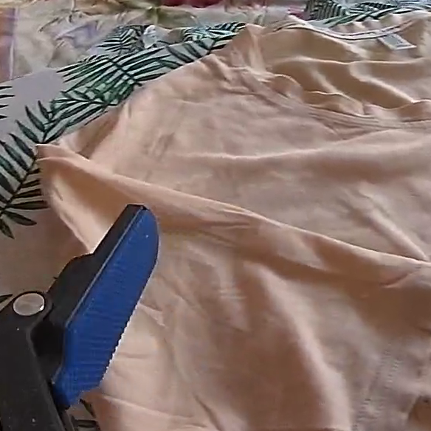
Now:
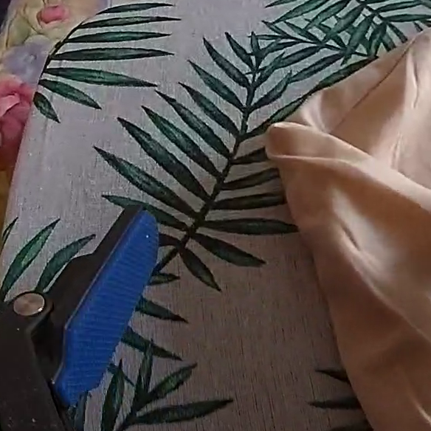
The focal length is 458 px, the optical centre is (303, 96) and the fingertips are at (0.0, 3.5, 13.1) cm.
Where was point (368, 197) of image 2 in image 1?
[76, 178]
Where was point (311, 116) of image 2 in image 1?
[65, 142]
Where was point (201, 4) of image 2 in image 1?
[27, 84]
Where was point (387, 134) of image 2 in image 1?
[102, 148]
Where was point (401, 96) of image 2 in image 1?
[115, 126]
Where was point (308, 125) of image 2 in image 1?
[59, 145]
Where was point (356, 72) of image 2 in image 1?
[101, 115]
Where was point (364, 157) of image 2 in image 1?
[85, 160]
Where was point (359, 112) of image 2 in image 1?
[93, 137]
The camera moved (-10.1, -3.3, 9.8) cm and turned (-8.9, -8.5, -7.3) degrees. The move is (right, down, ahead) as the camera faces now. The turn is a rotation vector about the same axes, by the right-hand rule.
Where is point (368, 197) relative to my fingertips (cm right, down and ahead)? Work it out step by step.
Match in image 1: (76, 178)
Lens distortion: too large to triangulate
Depth by eye ≈ 12.2 cm
Right of the camera = (x - centre x) × depth / focal length = (368 - 303) × 12.2 / 458 = 1.7 cm
Down from the camera = (y - centre y) × depth / focal length = (197 - 96) × 12.2 / 458 = 2.7 cm
From the fingertips = (right, down, depth) - fingertips = (1.7, 2.7, 12.2) - (0.0, 3.5, 13.1) = (1.7, -0.8, -0.9) cm
Would closing now pinch that exact spot? yes
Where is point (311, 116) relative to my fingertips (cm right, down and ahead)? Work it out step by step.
Match in image 1: (65, 142)
Lens distortion: too large to triangulate
Depth by eye ≈ 15.5 cm
Right of the camera = (x - centre x) × depth / focal length = (311 - 303) × 15.5 / 458 = 0.3 cm
Down from the camera = (y - centre y) × depth / focal length = (116 - 96) × 15.5 / 458 = 0.7 cm
From the fingertips = (right, down, depth) - fingertips = (0.3, 0.7, 15.5) - (0.0, 3.5, 13.1) = (0.3, -2.8, 2.4) cm
Would closing now pinch that exact spot? no
